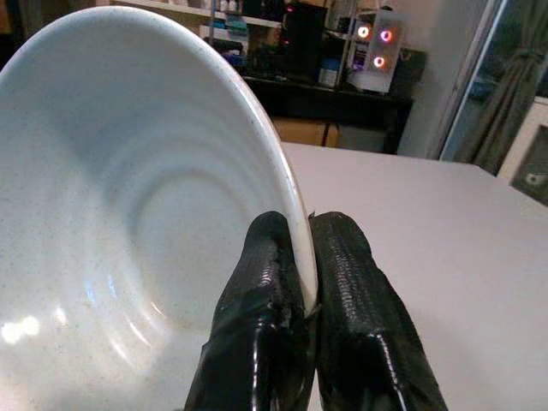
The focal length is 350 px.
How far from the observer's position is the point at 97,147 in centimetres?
13.5

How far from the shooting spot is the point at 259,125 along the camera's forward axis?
7.1cm

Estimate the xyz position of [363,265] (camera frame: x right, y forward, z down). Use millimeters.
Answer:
(17, 66, 12)

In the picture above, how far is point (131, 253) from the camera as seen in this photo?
14.5 cm

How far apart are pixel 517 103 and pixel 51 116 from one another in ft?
5.130

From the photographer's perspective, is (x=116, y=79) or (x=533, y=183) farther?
(x=533, y=183)

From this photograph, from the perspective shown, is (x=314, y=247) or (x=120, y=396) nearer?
(x=314, y=247)

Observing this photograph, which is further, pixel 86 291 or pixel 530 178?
pixel 530 178

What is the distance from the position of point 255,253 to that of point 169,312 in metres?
0.087

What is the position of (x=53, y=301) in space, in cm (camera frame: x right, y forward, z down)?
(-9.1, 14.2, 4.1)

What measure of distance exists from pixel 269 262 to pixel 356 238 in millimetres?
20

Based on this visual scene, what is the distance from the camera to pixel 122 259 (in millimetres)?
145

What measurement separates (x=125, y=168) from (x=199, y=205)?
0.121ft

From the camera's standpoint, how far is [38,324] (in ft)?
0.458

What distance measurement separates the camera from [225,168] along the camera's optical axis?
0.384ft

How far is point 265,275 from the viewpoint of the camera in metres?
0.063

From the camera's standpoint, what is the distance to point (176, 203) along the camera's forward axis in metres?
0.134

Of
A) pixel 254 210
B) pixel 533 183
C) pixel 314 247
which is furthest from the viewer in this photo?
pixel 533 183

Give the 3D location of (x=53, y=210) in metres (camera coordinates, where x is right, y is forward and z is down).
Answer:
(-0.090, 0.142, 0.004)

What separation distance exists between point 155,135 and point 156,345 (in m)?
0.082

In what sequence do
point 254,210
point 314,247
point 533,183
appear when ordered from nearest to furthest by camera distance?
1. point 314,247
2. point 254,210
3. point 533,183

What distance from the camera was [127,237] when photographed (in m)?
0.145
